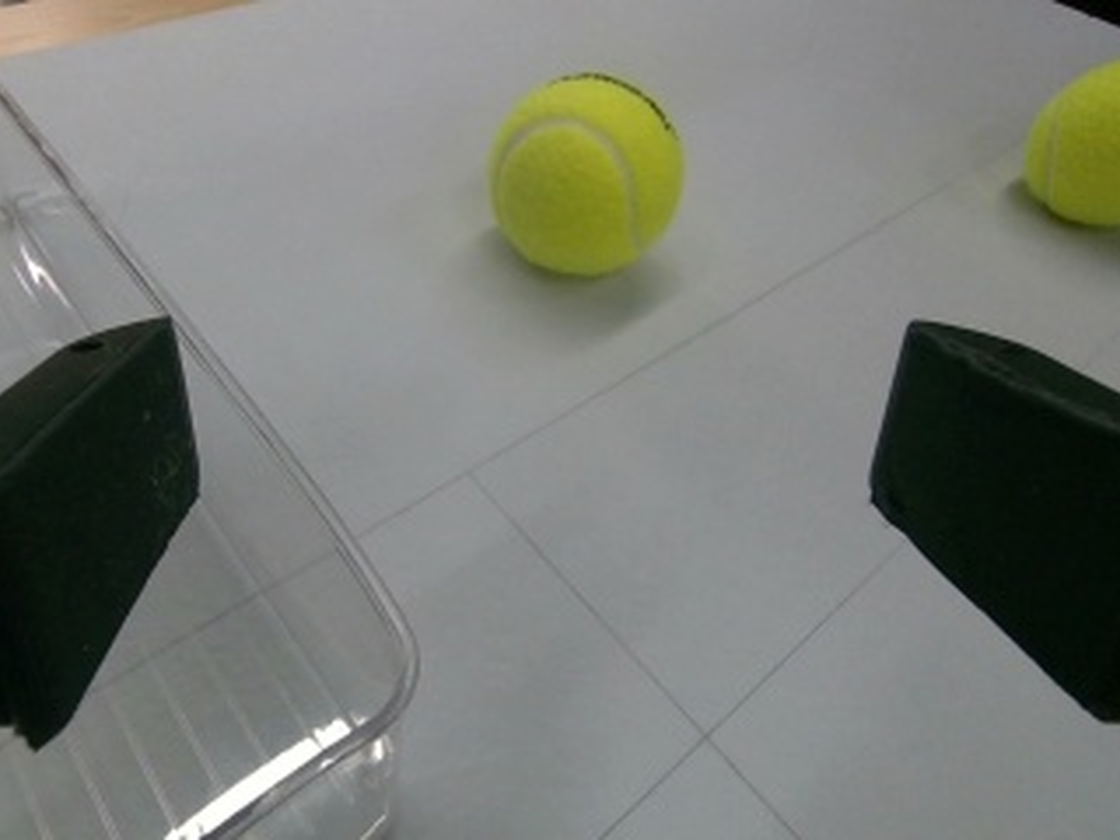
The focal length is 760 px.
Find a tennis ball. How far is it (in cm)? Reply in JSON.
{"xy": [586, 152], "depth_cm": 23.0}
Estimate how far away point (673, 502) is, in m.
0.216
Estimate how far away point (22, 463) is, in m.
0.064
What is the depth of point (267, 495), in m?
0.203
